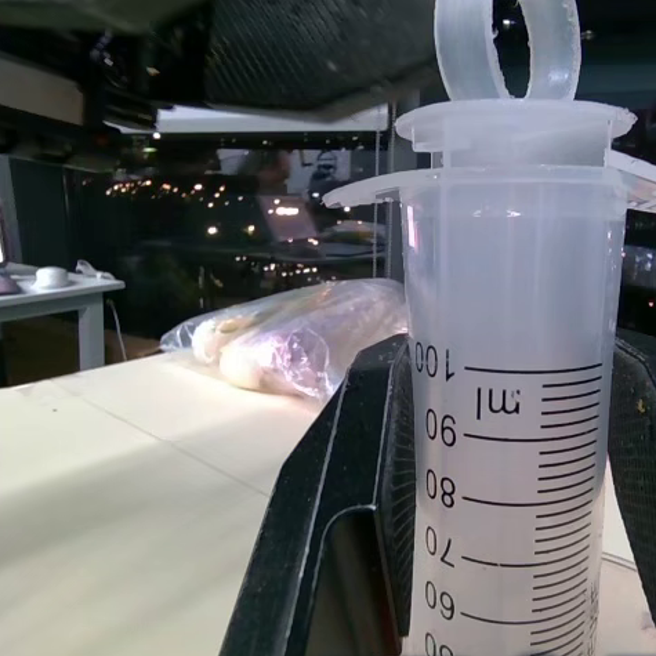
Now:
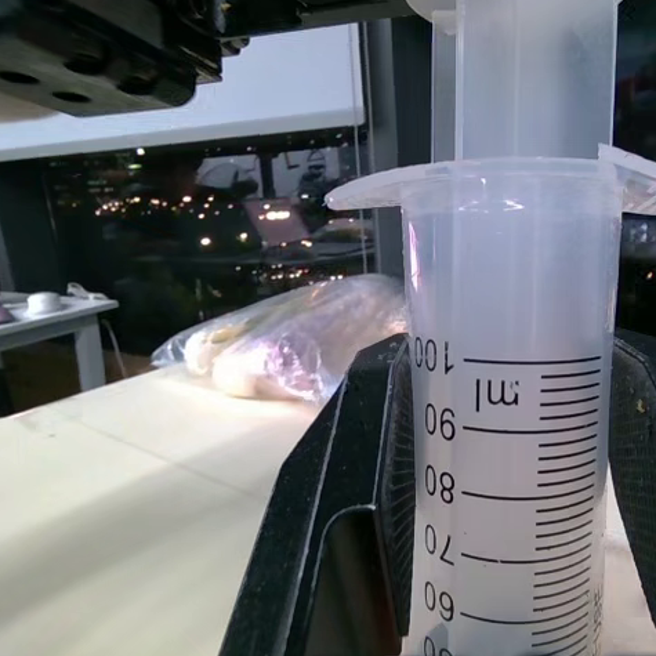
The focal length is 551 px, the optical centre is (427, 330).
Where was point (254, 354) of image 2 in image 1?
[263, 347]
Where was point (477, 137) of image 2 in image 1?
moved
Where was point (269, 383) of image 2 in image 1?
[276, 377]
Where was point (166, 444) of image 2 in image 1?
[168, 428]
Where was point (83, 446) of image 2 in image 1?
[86, 424]
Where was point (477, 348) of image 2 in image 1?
moved
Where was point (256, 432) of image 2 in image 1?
[258, 425]
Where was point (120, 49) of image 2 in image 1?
moved
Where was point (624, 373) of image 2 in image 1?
on the gripper
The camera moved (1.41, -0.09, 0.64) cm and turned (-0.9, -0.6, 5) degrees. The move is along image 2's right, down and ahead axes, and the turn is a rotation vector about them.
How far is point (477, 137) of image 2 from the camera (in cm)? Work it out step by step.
Same point in image 1: it moved, so can't triangulate
Depth by eye ≈ 8.4 cm
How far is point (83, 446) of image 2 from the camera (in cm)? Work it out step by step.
Same point in image 1: (86, 424)
Lens distortion: small
With the camera's turn undone = (86, 424) rotated by (0.9, 0.6, -5) degrees = (104, 443)
Shift in x = 104 - 83 = 21 px
Pixels from centre = 104 - 427 = -323 px
Depth = (focal length * move right - pixels from centre * move ahead) / shift = (551 * 1.41 - (-323) * 0.64) / 21 = (776.91 - (-206.72)) / 21 = 983.63 / 21 = 46.8 cm
